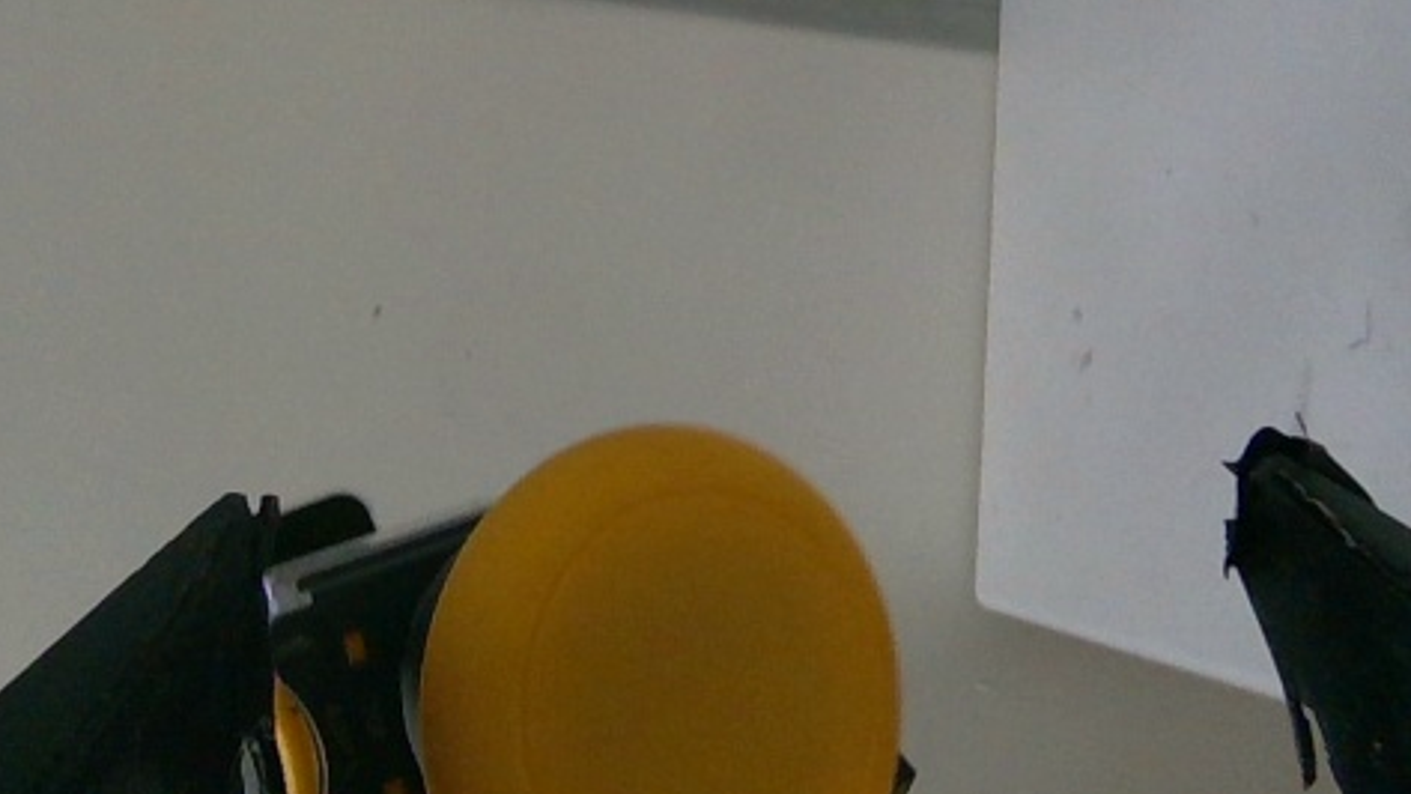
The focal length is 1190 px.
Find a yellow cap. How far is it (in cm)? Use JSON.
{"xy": [657, 702], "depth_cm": 7.8}
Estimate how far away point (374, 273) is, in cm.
82.1
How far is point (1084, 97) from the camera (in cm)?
69.3
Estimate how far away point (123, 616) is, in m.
0.081
